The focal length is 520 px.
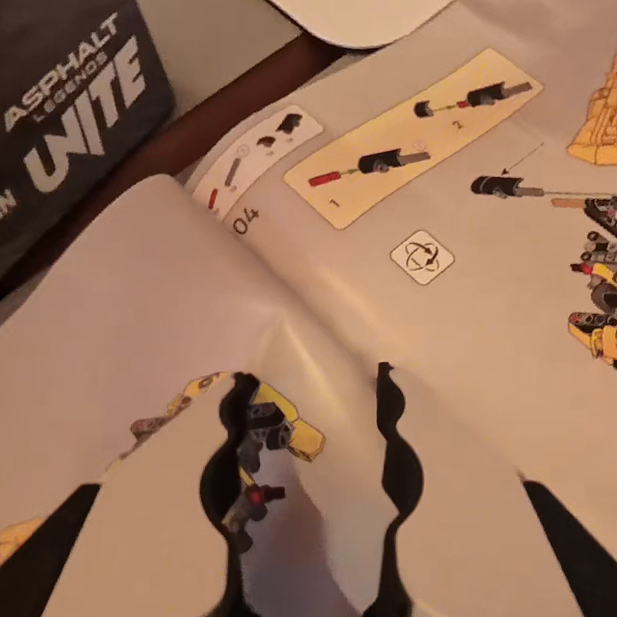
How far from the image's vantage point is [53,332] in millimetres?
161

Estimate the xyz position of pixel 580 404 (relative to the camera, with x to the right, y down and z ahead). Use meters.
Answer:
(0.082, 0.030, 0.149)

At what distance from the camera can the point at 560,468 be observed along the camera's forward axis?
140 mm

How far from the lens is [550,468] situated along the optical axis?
0.140m

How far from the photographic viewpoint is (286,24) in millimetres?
247

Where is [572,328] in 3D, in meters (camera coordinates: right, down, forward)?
(0.084, 0.008, 0.163)

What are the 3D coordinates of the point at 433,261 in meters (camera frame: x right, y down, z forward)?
(0.041, -0.013, 0.173)

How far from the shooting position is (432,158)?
0.198 m

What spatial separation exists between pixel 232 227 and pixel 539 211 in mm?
105

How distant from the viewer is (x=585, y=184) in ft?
0.646

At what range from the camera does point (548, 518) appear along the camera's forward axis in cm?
7.9

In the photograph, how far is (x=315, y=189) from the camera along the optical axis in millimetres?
186

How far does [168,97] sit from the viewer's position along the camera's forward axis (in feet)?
0.716
